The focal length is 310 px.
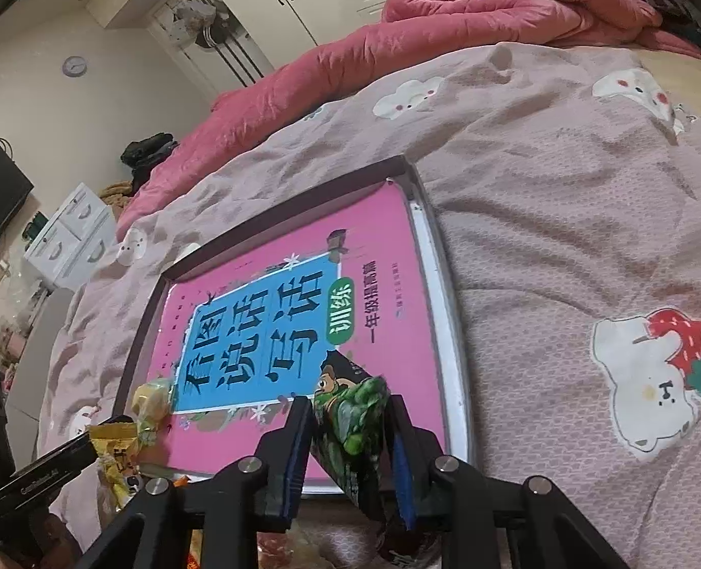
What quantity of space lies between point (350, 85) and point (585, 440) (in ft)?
2.24

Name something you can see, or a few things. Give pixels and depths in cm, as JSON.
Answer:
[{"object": "tray", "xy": [456, 376], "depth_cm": 13.5}, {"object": "dark packet", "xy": [355, 427], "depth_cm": 8.9}]

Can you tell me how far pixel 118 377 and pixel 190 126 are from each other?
2969 mm

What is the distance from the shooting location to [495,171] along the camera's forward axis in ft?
0.60

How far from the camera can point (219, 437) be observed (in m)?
0.18

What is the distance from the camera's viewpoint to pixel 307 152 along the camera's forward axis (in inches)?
13.50

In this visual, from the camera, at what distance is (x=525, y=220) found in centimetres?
16.3

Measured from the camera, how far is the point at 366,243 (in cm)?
22.4

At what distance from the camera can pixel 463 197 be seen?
0.647ft

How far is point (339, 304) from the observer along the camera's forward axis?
0.20 meters

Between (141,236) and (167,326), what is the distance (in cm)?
35.2

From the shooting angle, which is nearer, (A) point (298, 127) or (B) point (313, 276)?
(B) point (313, 276)

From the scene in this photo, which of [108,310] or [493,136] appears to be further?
[108,310]

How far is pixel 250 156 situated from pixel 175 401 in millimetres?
368

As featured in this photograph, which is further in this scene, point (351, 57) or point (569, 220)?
point (351, 57)

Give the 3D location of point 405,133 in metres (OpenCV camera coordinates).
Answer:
(0.050, -0.142, 0.263)

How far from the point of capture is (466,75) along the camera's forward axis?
0.29 meters

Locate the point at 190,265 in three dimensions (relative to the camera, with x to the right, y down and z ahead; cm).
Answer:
(-18.0, -2.6, 32.0)
